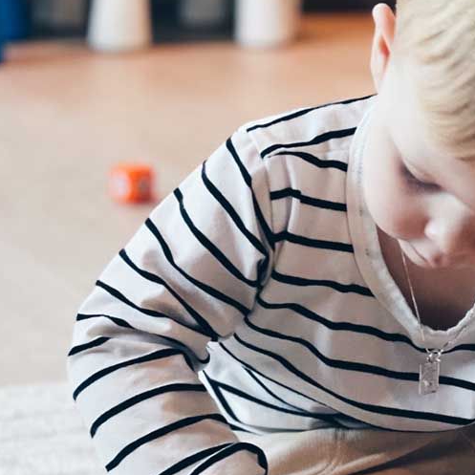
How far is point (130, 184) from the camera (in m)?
2.954
